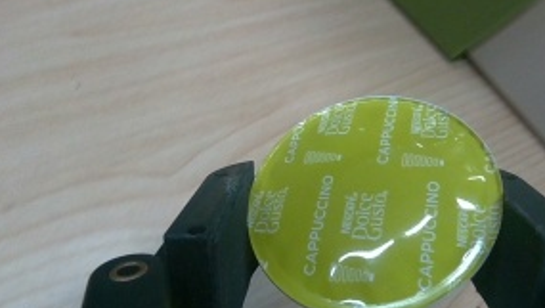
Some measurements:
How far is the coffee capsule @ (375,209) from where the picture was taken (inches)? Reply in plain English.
The estimated depth of the coffee capsule @ (375,209) from the camera is 3.2 inches.
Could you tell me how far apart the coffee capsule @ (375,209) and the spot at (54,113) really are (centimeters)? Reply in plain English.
As the crow flies, the coffee capsule @ (375,209) to the spot at (54,113) is 18.6 centimeters.
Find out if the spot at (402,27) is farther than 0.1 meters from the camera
yes
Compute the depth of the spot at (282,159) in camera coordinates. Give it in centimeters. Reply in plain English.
The distance from the camera to the spot at (282,159) is 9.4 centimeters.
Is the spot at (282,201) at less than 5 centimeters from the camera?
no
